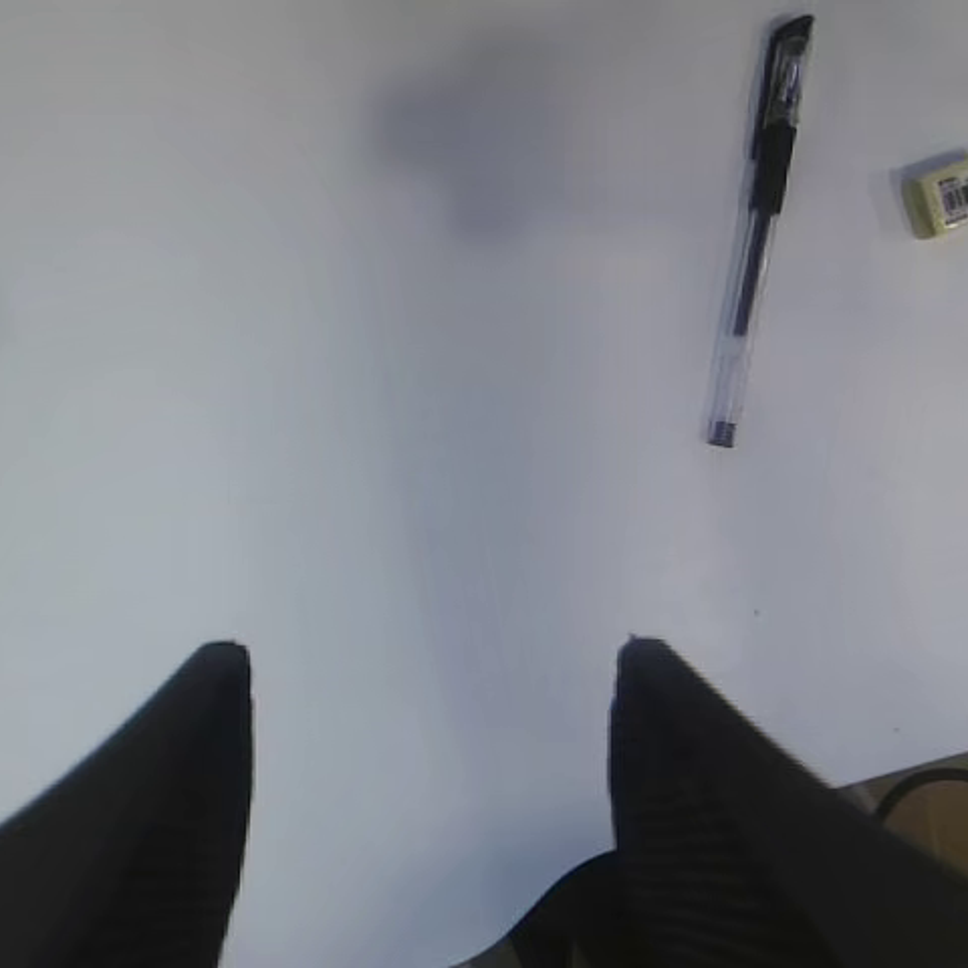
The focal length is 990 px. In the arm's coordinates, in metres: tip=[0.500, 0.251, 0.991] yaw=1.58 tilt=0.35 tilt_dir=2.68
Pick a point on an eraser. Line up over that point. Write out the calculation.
Eraser: pixel (954, 192)
Where the gripper would land: (318, 507)
Error right in the picture ≈ 0.226 m
Error up in the picture ≈ 0.113 m
Picture right, in the arm's axes = (cos(yaw), sin(yaw)) = (cos(1.58), sin(1.58)) = (-0.009, 1.000)
Picture up, in the arm's axes = (-sin(yaw), cos(yaw)) = (-1.000, -0.009)
Move = error right × picture right + error up × picture up = 0.226 × (-0.009, 1.000) + 0.113 × (-1.000, -0.009) = (-0.115, 0.225) m
Goal = tip + move = (0.500, 0.251) + (-0.115, 0.225) = (0.385, 0.476) m
Distance to move = √((-0.115)² + 0.225²) = 0.253 m
Lined up before the move (within 0.02 m)? 0.253 ≥ 0.02, so no
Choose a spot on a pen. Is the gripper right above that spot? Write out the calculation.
Pen: pixel (757, 232)
Where the gripper would land: (318, 507)
Error right in the picture ≈ 0.155 m
Error up in the picture ≈ 0.098 m
Picture right, in the arm's axes = (cos(yaw), sin(yaw)) = (cos(1.58), sin(1.58)) = (-0.009, 1.000)
Picture up, in the arm's axes = (-sin(yaw), cos(yaw)) = (-1.000, -0.009)
Move = error right × picture right + error up × picture up = 0.155 × (-0.009, 1.000) + 0.098 × (-1.000, -0.009) = (-0.099, 0.154) m
Goal = tip + move = (0.500, 0.251) + (-0.099, 0.154) = (0.401, 0.405) m
Distance to move = √((-0.099)² + 0.154²) = 0.183 m
Lined up (within 0.02 m)? 0.183 ≥ 0.02, so no
